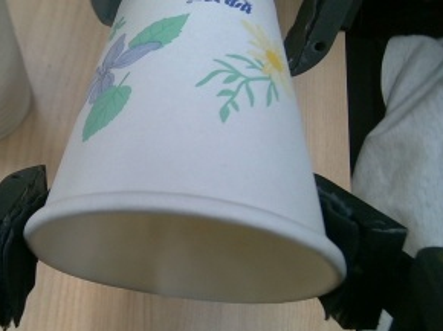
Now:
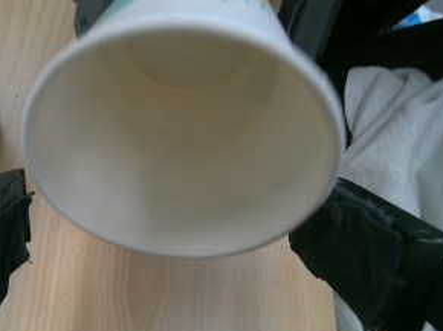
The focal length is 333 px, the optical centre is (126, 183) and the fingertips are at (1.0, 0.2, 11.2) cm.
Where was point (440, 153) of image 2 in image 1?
out of view
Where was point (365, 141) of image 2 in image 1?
[400, 114]
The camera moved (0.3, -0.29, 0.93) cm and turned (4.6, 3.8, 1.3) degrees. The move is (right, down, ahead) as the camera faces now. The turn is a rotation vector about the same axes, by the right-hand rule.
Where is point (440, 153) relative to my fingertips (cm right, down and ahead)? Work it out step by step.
Match in image 1: out of view, so can't triangulate
Depth by eye ≈ 23.6 cm
Right of the camera ≈ 22.5 cm
Down from the camera ≈ -2.2 cm
Offset = (right, down, depth) - fingertips = (22.5, -2.2, 23.6) - (1.0, 0.2, 11.2) = (21.5, -2.4, 12.4) cm
Between the fingers? no
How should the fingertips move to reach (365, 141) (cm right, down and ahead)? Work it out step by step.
Match in image 1: (400, 114)
Lens distortion: small
Without the rotation = (400, 114) rotated by (-4.6, -3.8, -1.3) degrees = (360, 139)
Parallax in x = 360 - 365 = -5 px, too small to triangulate
Depth by eye ≈ 24.8 cm
Right of the camera ≈ 18.0 cm
Down from the camera ≈ -3.2 cm
Offset = (right, down, depth) - fingertips = (18.0, -3.2, 24.8) - (1.0, 0.2, 11.2) = (17.0, -3.4, 13.6) cm
Between the fingers? no
